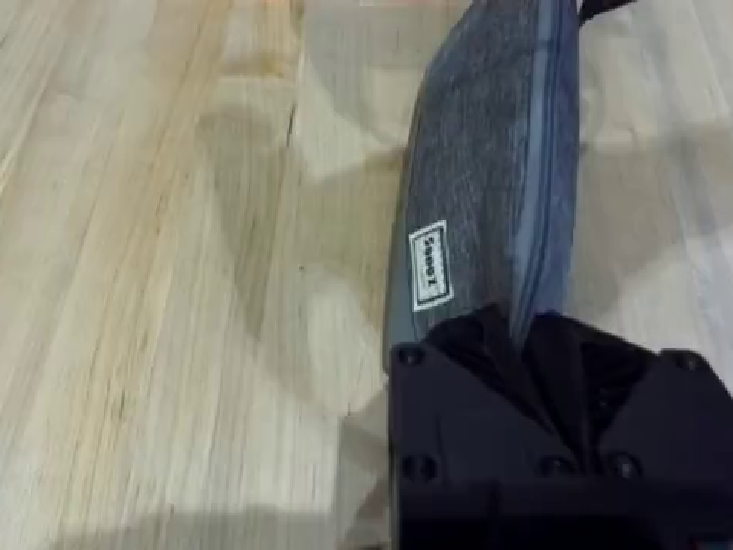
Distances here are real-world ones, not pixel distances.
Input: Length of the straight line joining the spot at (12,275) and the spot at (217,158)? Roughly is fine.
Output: 4 in
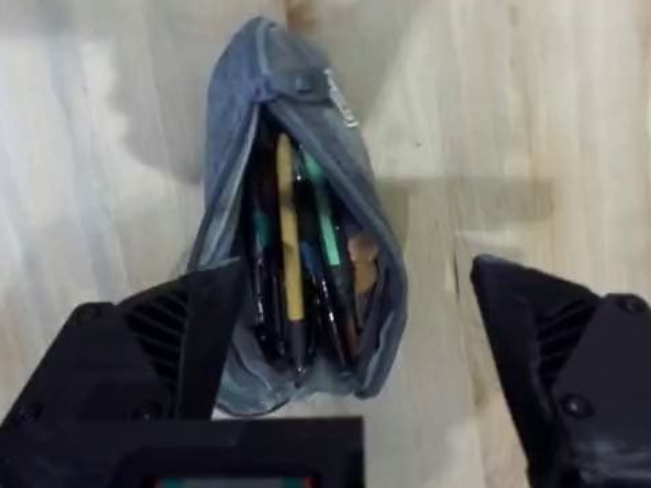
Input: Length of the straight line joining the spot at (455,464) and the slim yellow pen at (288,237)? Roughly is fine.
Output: 8 in
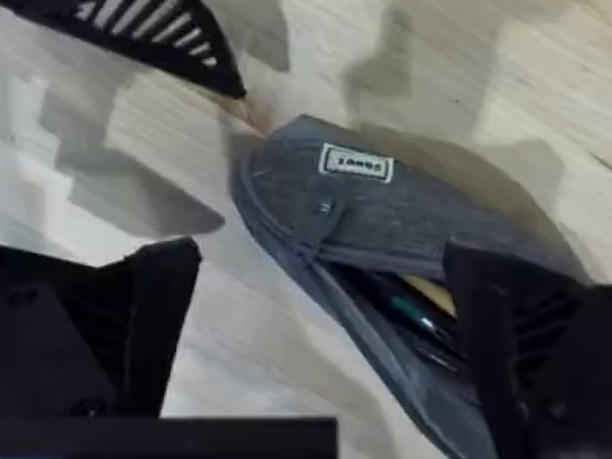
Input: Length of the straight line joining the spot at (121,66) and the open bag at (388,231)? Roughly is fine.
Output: 7 in
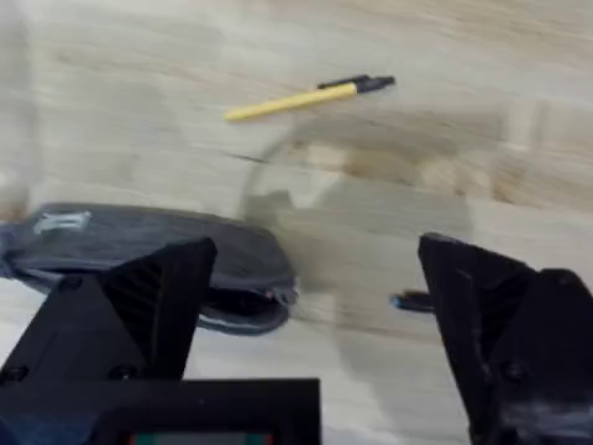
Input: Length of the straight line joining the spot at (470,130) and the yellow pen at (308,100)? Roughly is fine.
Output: 6 in
